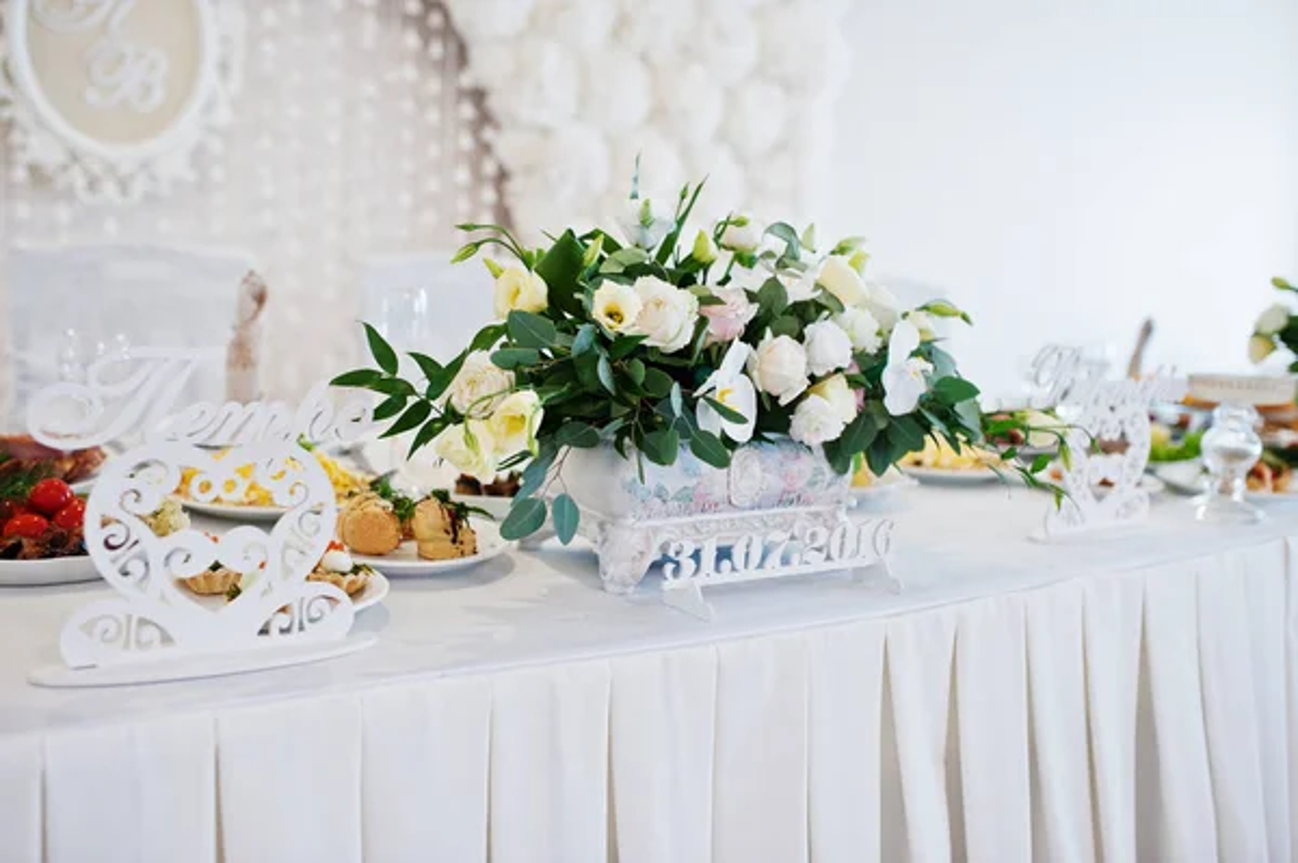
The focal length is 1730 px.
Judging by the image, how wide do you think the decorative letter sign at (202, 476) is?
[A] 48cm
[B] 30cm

B

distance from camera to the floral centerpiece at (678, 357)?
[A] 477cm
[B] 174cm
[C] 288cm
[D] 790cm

B

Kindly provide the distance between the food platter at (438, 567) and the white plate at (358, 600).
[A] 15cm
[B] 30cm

A

